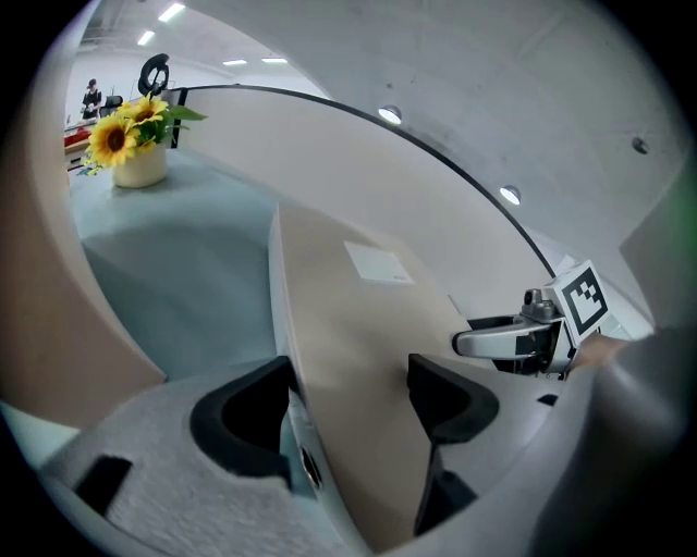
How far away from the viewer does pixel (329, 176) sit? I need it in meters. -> About 0.337 m from the camera.
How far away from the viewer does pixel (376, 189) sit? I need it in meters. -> About 0.323 m from the camera.
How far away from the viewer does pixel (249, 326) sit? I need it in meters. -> About 0.134 m from the camera.
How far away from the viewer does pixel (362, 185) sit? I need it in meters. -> About 0.327 m from the camera.
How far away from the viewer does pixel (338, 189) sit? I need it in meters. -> About 0.347 m from the camera.
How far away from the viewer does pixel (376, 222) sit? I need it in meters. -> About 0.358 m from the camera.
